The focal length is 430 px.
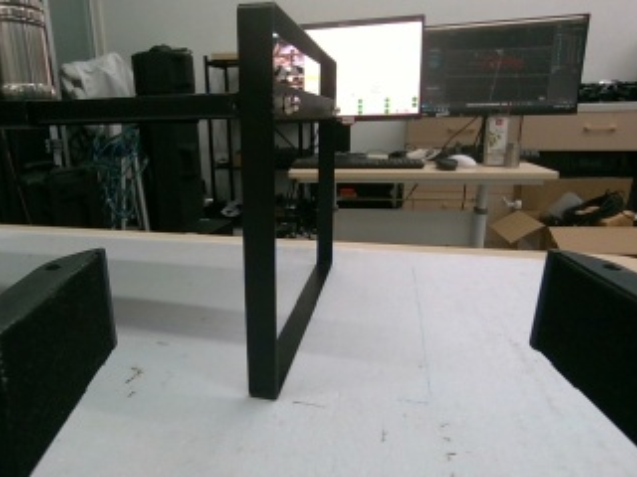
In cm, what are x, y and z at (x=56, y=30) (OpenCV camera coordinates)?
(-173.7, -138.3, 271.2)

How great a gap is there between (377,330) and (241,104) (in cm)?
17.3

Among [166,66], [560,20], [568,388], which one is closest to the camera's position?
[568,388]

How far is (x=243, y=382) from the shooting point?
228 millimetres

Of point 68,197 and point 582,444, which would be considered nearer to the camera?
point 582,444

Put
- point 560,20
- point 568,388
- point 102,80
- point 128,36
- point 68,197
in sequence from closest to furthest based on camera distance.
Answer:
1. point 568,388
2. point 560,20
3. point 68,197
4. point 102,80
5. point 128,36

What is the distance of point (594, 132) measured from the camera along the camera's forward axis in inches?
85.85

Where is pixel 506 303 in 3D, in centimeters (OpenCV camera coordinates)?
(13.7, 4.7, 32.9)

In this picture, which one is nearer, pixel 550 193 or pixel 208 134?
pixel 550 193

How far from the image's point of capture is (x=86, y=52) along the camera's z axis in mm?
2969

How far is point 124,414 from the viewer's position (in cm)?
20.0

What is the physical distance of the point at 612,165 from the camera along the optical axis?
2.249m

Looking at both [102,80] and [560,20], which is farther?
[102,80]

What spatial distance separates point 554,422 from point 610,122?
2.416 metres

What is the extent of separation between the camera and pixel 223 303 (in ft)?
1.060

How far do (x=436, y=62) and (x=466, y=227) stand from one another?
63.3cm

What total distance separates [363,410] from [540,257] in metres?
0.298

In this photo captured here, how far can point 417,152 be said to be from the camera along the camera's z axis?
1.575 meters

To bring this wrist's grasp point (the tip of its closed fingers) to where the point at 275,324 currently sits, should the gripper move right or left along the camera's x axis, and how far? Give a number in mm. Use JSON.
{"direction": "left", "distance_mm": 20}

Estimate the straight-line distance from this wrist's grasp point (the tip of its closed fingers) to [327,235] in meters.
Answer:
0.289

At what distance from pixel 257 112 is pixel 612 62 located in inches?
119.11

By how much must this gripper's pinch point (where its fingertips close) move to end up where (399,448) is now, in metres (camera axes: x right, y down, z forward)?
(0.034, 0.082, 0.073)

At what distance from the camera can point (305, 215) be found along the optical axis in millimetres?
2989

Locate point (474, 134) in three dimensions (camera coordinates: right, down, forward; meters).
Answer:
(0.789, -0.533, 2.273)

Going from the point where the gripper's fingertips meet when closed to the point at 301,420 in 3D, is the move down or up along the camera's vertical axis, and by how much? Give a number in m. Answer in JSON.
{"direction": "down", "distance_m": 0.078}

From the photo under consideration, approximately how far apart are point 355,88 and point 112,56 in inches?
74.49

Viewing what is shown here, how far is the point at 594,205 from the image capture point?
2111 millimetres
